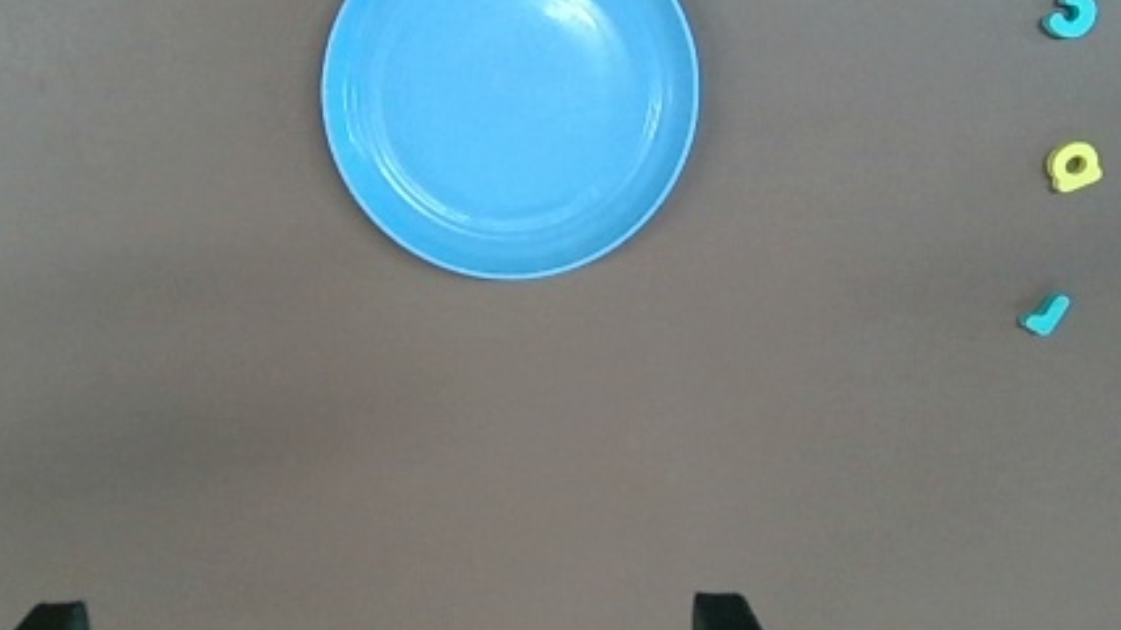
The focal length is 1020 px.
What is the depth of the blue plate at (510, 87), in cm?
53.6
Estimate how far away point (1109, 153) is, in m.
0.559
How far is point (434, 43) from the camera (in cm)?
54.4
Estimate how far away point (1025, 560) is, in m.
0.604
